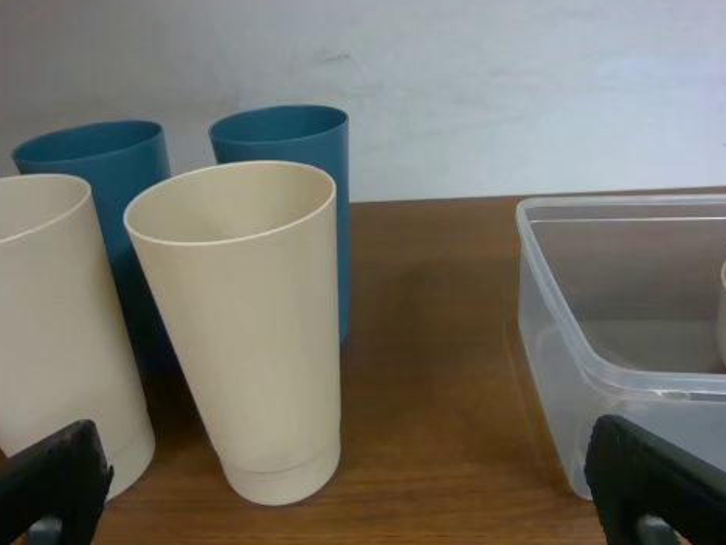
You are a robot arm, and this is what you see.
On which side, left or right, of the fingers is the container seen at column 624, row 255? It's right for the container seen at column 624, row 255.
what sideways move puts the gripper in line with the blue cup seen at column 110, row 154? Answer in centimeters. Just about 13.6 centimeters left.
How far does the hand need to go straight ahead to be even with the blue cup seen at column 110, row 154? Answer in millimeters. 210 millimeters from the fingertips.
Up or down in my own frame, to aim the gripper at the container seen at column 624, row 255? It's down.
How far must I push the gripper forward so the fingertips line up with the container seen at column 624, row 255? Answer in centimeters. Still 26.0 centimeters.
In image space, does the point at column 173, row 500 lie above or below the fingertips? The point at column 173, row 500 appears below the fingertips in the camera image.
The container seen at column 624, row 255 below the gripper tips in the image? No.
